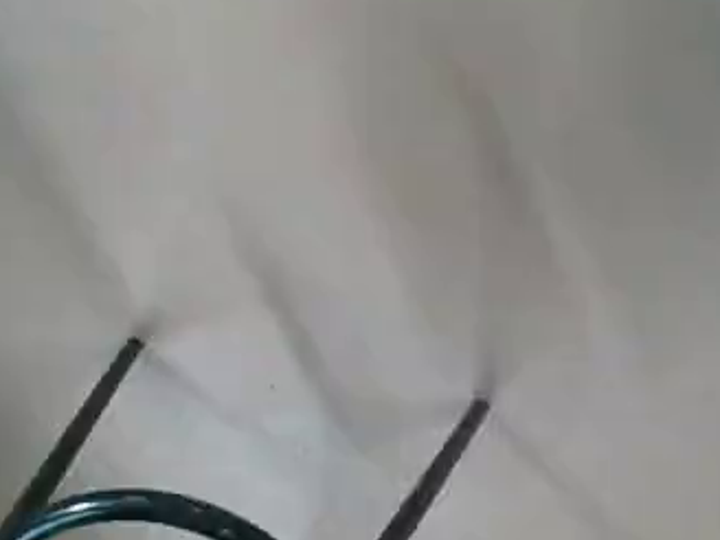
farthest of the point at x=139, y=405 and the point at x=150, y=497:
the point at x=139, y=405
farthest of the point at x=135, y=486 and the point at x=710, y=5:
the point at x=135, y=486
depth to the point at x=405, y=23:
24.8 cm
viewer distance to the point at x=644, y=323:
25.0 cm
